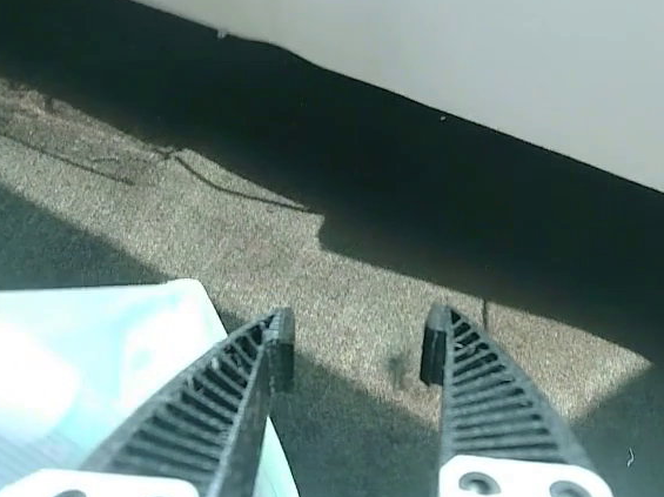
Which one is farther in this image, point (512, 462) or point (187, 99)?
point (187, 99)

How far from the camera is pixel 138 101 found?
37.9 centimetres

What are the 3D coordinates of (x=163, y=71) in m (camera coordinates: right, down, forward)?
(-0.123, -0.130, 0.389)

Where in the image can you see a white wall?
(478, 51)

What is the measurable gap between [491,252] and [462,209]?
33 mm

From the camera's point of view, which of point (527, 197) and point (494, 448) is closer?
point (494, 448)

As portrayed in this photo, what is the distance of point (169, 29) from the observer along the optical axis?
15.87 inches

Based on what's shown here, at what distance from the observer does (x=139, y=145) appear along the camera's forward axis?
363mm

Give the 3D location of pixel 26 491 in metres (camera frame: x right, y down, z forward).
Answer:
(-0.042, 0.033, 0.074)

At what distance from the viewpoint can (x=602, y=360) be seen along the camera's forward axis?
0.944ft

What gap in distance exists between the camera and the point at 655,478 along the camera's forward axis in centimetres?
26.1

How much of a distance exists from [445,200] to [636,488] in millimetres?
183

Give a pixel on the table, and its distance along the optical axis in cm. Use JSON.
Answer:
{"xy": [339, 274], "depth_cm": 31.9}

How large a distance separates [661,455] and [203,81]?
362 mm

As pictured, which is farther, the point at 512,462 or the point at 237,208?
the point at 237,208

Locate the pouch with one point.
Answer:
(67, 357)

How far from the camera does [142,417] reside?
0.302ft

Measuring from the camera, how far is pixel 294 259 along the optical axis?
324mm

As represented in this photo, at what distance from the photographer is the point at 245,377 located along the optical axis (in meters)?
0.111

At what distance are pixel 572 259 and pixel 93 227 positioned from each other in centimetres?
29.5
